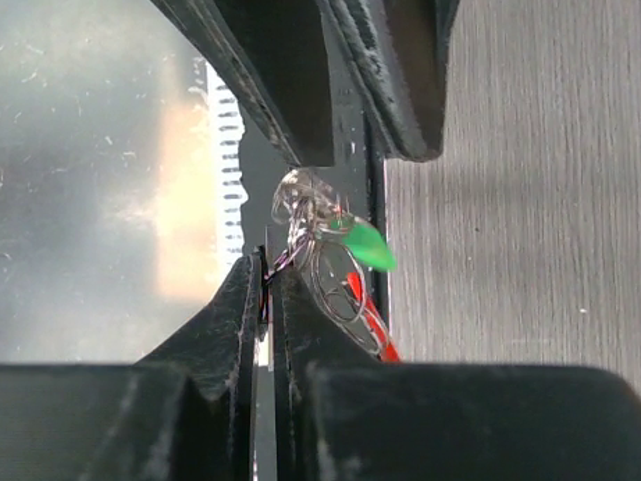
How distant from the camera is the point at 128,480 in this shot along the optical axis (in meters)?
0.030

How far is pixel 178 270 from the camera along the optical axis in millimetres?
460

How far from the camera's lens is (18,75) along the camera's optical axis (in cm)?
48.6

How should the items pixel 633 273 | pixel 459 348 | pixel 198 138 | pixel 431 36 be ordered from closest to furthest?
pixel 431 36
pixel 633 273
pixel 459 348
pixel 198 138

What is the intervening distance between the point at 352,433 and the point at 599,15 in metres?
0.391

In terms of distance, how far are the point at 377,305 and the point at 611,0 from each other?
9.94 inches

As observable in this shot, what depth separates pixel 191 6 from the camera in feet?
0.378

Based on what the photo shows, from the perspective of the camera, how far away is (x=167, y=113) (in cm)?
44.4

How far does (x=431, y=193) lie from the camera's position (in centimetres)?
39.2

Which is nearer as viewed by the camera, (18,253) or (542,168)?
(542,168)

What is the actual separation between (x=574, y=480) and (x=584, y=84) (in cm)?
37.5

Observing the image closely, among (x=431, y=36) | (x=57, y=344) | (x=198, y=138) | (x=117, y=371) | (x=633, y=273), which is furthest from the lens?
(x=57, y=344)

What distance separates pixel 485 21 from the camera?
1.203 feet

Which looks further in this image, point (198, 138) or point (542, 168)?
point (198, 138)

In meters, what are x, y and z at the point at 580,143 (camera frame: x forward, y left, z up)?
(0.360, -0.167, 0.063)

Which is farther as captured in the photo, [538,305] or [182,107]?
[182,107]

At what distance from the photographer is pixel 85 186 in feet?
1.567

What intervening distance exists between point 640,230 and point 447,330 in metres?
0.139

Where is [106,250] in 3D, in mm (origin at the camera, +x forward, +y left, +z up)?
(479, 194, -10)

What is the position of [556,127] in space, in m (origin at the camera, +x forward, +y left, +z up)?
(0.363, -0.154, 0.074)

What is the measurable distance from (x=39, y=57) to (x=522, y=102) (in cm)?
41.7

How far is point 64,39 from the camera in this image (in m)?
0.466

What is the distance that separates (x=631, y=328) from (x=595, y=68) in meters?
0.167
